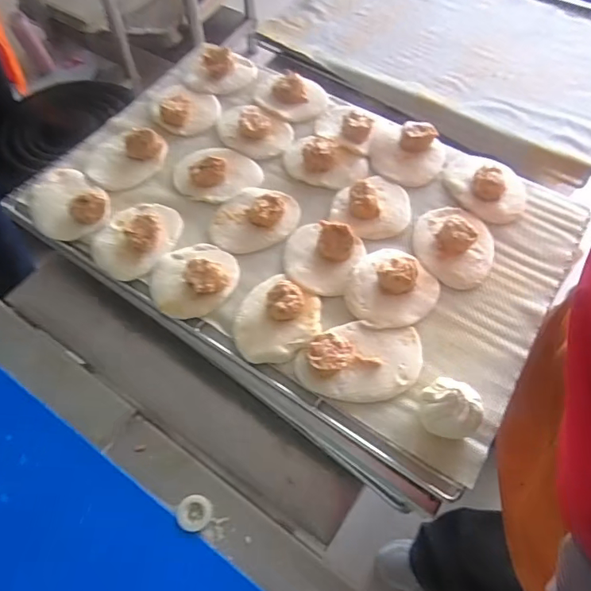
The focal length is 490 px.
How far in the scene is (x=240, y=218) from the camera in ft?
1.899

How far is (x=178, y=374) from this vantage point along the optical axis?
581 millimetres

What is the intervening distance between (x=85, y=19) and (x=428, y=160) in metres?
1.789

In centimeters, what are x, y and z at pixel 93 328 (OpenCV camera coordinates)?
(-24.8, 4.0, 59.6)

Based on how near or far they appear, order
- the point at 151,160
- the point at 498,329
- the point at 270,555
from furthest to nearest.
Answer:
the point at 151,160, the point at 498,329, the point at 270,555

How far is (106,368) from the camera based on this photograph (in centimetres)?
55.8

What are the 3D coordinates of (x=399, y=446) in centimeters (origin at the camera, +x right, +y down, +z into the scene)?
(9.7, 14.0, 46.1)

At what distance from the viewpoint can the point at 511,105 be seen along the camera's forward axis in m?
0.744

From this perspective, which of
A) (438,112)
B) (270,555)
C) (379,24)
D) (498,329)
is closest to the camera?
(270,555)

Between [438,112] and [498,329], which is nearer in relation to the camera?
[498,329]

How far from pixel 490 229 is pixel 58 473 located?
541 mm

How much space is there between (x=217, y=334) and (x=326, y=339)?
0.117m

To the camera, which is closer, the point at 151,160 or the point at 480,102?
the point at 151,160

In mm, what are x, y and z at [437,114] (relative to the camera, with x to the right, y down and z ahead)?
(217, -277, 744)

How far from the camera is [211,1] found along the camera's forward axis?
75.69 inches

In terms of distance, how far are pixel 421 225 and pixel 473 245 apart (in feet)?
0.209

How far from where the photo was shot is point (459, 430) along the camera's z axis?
1.475 feet

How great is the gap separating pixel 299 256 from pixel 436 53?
508 millimetres

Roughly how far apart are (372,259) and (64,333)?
0.373m

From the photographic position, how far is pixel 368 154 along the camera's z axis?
2.059 ft

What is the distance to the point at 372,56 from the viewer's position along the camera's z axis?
81.0 centimetres

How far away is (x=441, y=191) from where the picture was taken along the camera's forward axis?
599 millimetres

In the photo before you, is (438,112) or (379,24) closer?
(438,112)
